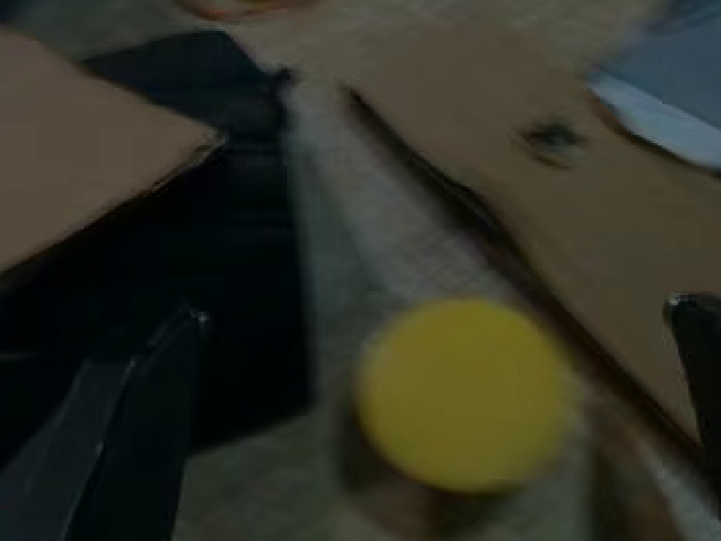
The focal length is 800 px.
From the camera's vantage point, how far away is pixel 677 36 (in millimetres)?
171

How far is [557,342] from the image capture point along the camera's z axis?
14.6 cm

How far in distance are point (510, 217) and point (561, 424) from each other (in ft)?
0.15

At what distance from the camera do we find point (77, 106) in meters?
0.15

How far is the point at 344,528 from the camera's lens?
13.1 cm

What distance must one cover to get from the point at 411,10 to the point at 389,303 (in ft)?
0.30

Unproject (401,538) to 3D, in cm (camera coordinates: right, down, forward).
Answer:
(0.7, 4.2, 13.0)

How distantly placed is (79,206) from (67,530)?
0.233 feet

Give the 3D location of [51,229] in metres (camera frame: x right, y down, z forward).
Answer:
(-0.048, -0.006, 0.123)

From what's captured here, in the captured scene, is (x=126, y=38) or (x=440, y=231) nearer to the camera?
(x=440, y=231)

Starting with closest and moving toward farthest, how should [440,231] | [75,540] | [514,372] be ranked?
[75,540] → [514,372] → [440,231]

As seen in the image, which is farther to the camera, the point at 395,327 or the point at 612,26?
the point at 612,26

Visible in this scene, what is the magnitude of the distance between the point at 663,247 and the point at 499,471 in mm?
58

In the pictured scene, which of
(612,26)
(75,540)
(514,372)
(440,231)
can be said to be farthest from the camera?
(612,26)

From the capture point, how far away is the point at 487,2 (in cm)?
20.6

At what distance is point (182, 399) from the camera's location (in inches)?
3.90

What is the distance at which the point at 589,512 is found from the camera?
5.10 inches

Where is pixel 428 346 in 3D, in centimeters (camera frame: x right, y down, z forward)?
(1.1, 1.2, 13.0)

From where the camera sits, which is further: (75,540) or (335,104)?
(335,104)

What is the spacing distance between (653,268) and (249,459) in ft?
0.26

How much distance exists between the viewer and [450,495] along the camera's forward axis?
13.2 cm

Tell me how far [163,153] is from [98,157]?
0.01 m

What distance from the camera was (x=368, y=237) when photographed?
165 mm
